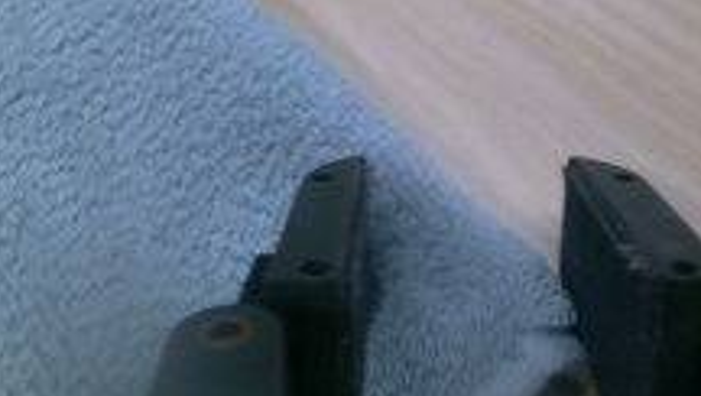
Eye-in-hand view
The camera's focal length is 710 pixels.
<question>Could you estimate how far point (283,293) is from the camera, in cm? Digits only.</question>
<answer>7.3</answer>
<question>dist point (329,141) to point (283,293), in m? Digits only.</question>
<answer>0.044</answer>
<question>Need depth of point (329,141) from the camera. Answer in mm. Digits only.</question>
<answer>112</answer>
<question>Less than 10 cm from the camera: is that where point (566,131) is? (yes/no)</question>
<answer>No</answer>
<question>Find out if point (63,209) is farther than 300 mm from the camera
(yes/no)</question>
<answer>No</answer>
